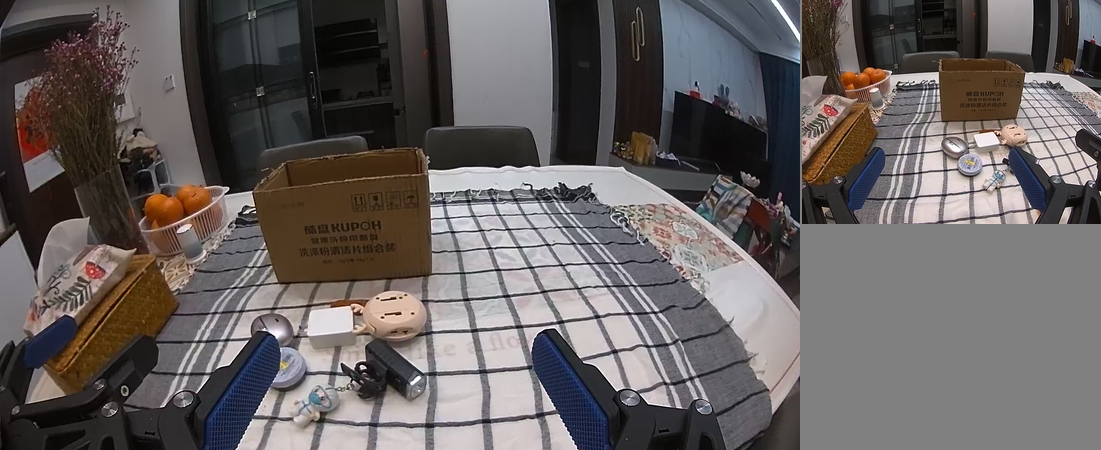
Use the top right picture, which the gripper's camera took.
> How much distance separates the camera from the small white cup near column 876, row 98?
48.8 centimeters
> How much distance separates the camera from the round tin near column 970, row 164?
27.5 centimeters
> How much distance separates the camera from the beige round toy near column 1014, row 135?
31.6 centimeters
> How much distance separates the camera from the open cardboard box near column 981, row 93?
38.1 centimeters
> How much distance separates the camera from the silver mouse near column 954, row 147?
30.6 centimeters
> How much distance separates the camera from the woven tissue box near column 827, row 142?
22.0 centimeters
